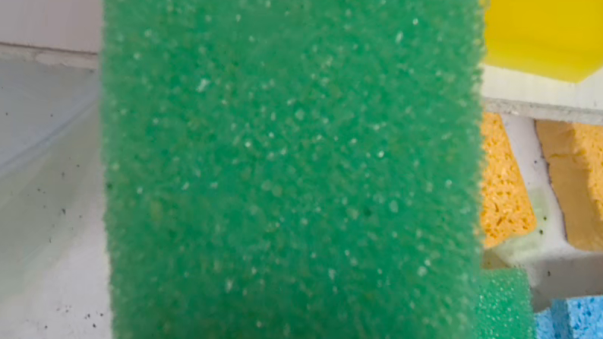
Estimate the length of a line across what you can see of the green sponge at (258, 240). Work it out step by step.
Real size: about 6.4 cm
Opposite edges: (108, 240), (478, 240)
Size in the image = 478 - 108 = 370 px
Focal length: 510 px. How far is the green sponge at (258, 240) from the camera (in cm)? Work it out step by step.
Depth = focal length * real size / size in the image = 510 * 6.4 / 370 = 8.8 cm
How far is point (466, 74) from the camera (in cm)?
9.3
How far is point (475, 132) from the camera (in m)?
0.094
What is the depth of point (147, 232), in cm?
8.3
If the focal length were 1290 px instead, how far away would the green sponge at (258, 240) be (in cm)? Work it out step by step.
Depth = focal length * real size / size in the image = 1290 * 6.4 / 370 = 22.3 cm
